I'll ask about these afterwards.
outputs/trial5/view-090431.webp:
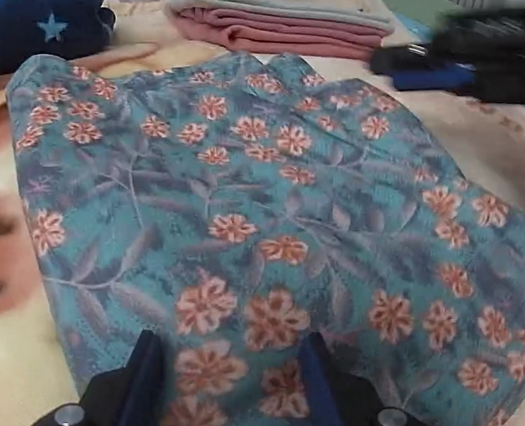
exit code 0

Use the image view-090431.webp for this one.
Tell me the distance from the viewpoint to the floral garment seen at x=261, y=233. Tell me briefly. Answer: I'd estimate 14.7 cm.
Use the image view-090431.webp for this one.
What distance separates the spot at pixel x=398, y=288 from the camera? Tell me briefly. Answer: Around 14.2 cm.
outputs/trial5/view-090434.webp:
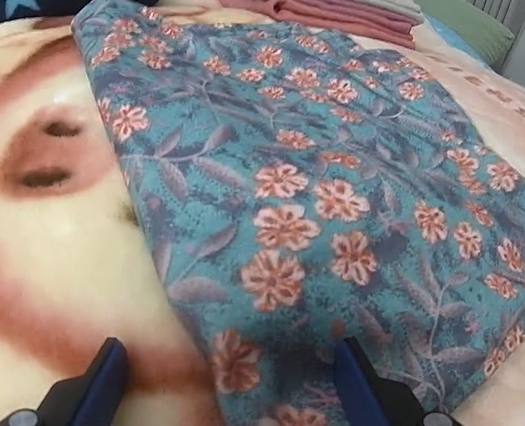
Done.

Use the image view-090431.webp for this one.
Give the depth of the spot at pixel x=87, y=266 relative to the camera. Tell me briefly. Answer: The depth is 12.8 cm.
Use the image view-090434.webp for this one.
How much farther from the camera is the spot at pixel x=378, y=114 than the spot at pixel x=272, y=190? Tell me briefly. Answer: By about 8.2 cm.
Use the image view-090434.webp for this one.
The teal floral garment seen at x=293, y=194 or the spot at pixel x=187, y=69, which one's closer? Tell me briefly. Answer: The teal floral garment seen at x=293, y=194.
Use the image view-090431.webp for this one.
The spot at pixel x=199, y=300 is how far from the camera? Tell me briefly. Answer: Roughly 12.1 cm from the viewpoint.
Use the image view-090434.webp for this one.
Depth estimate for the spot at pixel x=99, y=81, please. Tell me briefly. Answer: Its depth is about 18.4 cm.
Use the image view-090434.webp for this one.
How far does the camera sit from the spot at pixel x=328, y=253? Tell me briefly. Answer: It's about 12.7 cm away.
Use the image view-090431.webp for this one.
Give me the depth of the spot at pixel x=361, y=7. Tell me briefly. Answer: About 70.8 cm from the camera.
